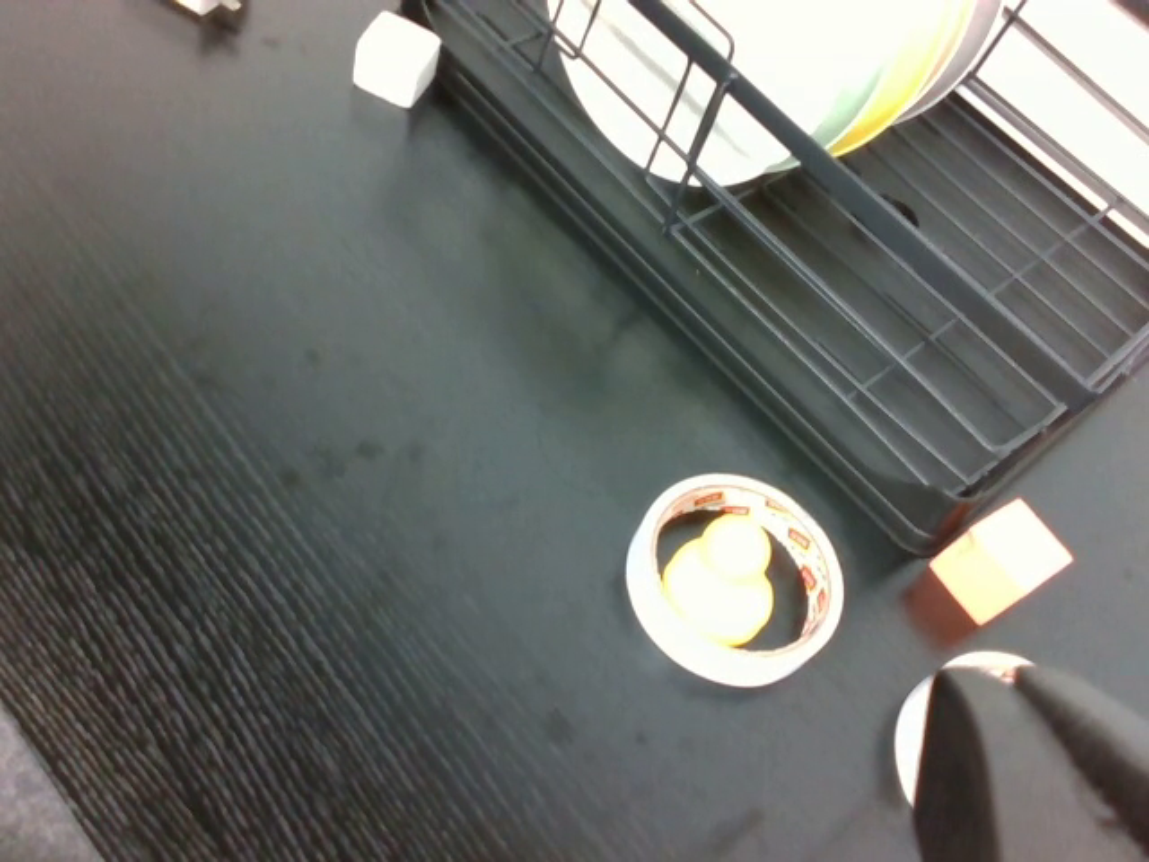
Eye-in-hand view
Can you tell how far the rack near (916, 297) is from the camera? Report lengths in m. 0.60m.
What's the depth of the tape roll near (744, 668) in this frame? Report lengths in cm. 44cm.
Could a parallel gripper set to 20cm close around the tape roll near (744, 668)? Yes.
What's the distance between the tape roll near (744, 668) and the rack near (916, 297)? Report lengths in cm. 27cm.
